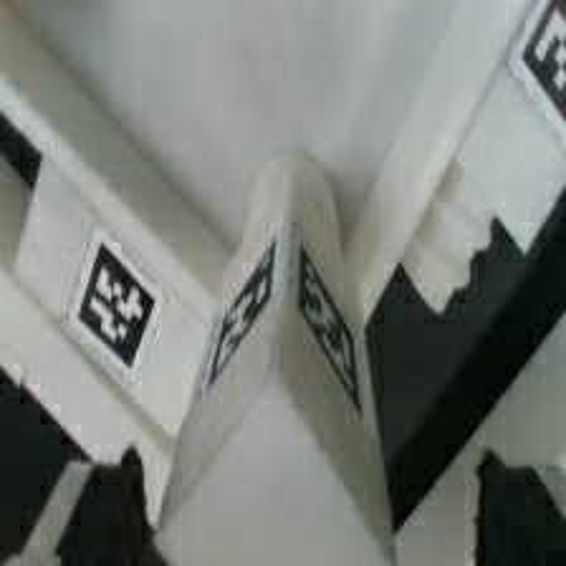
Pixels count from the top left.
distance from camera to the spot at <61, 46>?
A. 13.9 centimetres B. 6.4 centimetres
A.
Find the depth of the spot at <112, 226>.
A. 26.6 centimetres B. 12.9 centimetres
B.
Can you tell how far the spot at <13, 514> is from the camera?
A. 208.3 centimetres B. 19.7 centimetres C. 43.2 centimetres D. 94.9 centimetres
B.
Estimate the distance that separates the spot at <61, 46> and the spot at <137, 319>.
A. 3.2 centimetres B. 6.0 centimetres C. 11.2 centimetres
B.
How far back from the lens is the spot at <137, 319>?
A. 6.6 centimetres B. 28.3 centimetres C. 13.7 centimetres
C.
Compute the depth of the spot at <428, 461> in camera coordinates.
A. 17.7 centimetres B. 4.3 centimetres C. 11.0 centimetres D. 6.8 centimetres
A.
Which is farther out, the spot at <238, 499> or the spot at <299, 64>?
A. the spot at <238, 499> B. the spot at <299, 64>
B.
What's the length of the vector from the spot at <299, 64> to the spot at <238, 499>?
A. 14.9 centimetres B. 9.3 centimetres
B.
